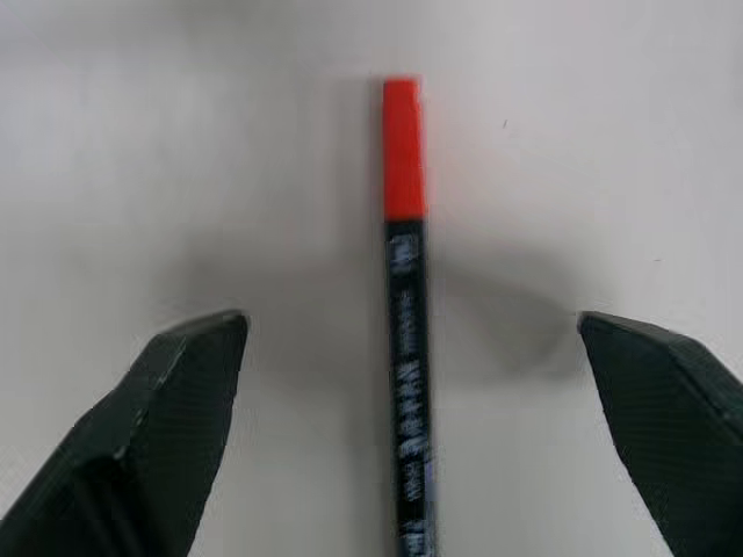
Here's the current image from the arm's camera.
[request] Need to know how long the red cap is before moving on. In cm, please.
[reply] 3
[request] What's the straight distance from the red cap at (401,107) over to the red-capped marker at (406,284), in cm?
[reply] 4
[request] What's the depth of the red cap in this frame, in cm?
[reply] 10
